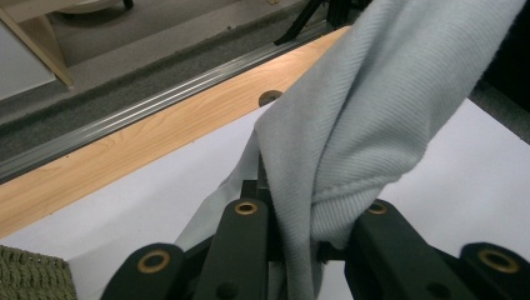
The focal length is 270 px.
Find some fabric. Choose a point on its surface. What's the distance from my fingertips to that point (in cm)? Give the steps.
Where the fingertips would meet: at (288, 168), depth ≈ 11.4 cm
Fabric: at (343, 134), depth ≈ 7.0 cm
Ahead = object depth − fingertip depth = 7.0 − 11.4 = -4.4 cm
Right of the fingertips ≈ 1.1 cm
Down from the fingertips ≈ -1.2 cm
Distance = √(ahead² + right² + down²) = √((-4.4)² + 1.1² + (-1.2)²) = 4.7 cm
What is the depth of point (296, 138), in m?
0.075
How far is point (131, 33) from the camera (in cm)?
145.3
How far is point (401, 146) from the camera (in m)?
0.069
